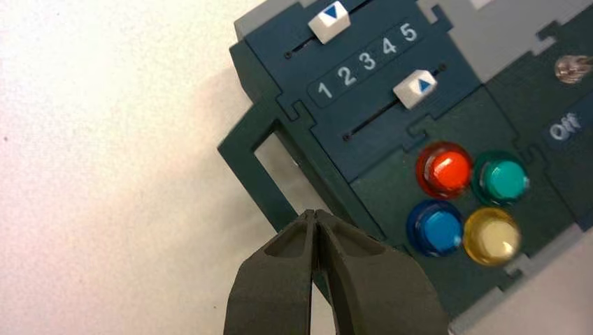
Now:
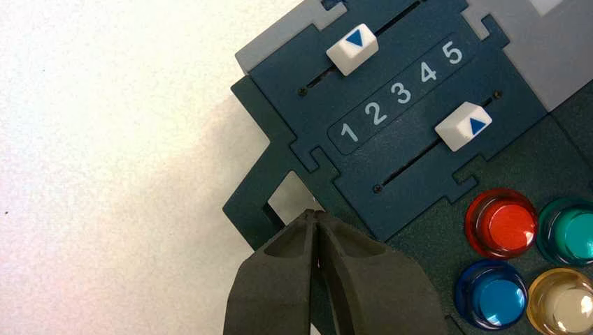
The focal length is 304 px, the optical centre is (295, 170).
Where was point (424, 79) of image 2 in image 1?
[385, 51]
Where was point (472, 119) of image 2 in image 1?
[421, 80]
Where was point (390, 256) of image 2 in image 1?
on the gripper
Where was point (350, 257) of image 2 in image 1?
on the gripper
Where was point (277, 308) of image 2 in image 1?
on the gripper
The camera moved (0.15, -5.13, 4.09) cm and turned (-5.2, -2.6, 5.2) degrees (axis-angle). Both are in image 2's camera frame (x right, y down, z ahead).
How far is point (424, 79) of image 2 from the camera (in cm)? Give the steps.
In image 1: (385, 51)
Lens distortion: small
Without the rotation = (385, 51) rotated by (5.2, 2.6, -5.2) degrees = (391, 7)
Disparity in y = 7 - 79 = -72 px
Pixels from centre = 7 - 170 = -163 px
Depth = (focal length × move down - pixels from centre × move ahead) / disparity = (304 × (-5.13) - (-163) × 4.09) / (-72) = (-1559.52 - (-666.67)) / (-72) = -892.85 / (-72) = 12.4 cm
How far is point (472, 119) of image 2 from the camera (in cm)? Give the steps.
In image 1: (421, 80)
Lens distortion: small
Without the rotation = (421, 80) rotated by (5.2, 2.6, -5.2) degrees = (432, 34)
Disparity in y = 34 - 119 = -85 px
Pixels from centre = 34 - 170 = -136 px
Depth = (focal length × move down - pixels from centre × move ahead) / disparity = (304 × (-5.13) - (-136) × 4.09) / (-85) = (-1559.52 - (-556.24)) / (-85) = -1003.28 / (-85) = 11.8 cm
